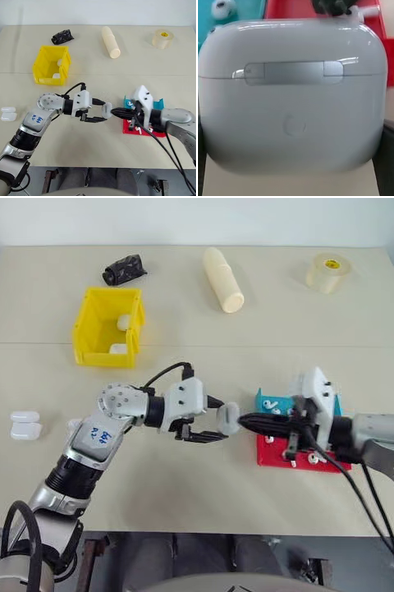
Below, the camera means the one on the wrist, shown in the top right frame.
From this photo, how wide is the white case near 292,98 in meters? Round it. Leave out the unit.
0.05
